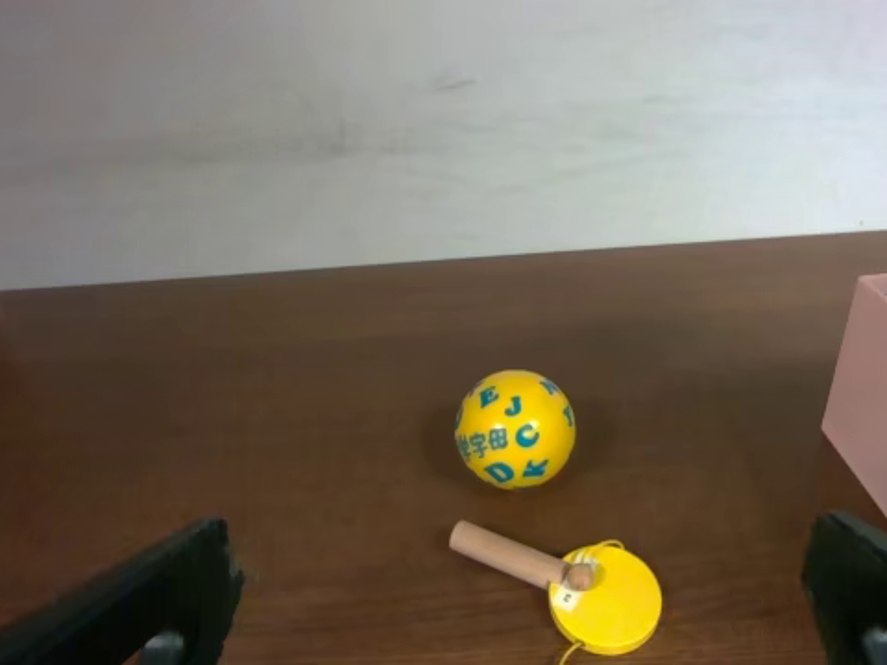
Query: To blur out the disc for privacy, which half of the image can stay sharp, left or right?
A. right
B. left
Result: B
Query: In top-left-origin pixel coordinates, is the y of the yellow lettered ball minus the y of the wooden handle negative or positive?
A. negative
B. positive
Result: A
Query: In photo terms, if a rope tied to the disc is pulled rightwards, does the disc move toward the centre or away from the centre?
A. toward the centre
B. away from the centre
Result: B
